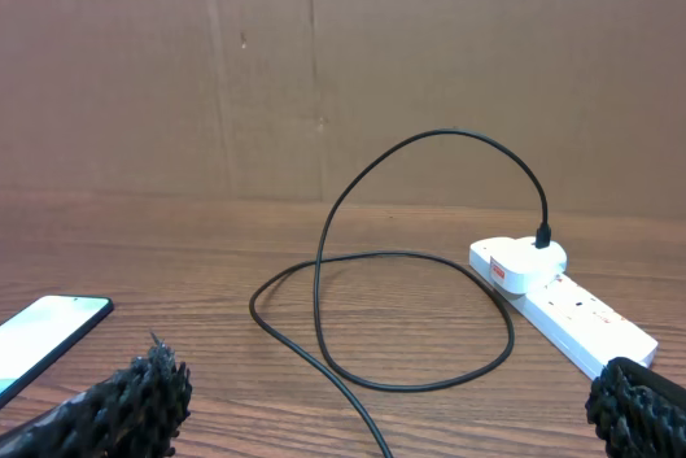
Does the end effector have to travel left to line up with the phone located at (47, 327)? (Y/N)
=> Y
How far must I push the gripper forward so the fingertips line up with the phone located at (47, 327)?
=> That'd be 0.221 meters.
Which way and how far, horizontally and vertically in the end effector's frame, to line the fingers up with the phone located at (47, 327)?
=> You'd move 0.311 meters to the left and 0.165 meters down.
